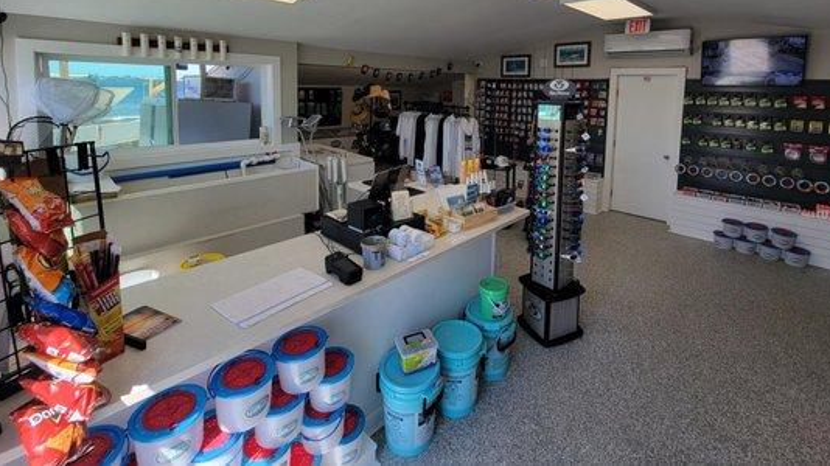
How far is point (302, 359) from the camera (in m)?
1.713
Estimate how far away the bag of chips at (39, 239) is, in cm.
111.2
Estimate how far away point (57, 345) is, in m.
1.072
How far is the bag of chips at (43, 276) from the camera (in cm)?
111.2
